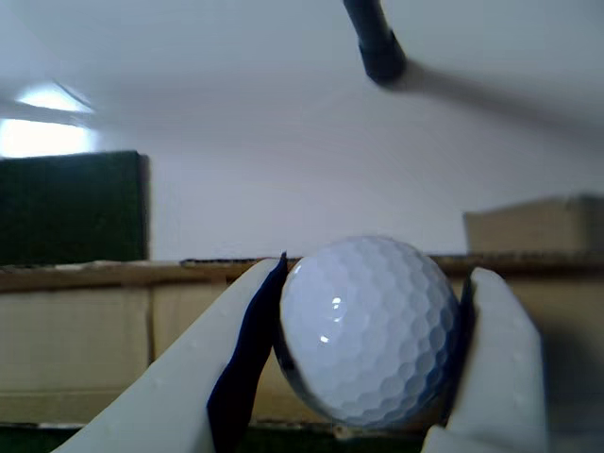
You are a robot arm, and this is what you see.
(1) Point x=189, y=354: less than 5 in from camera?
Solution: Yep.
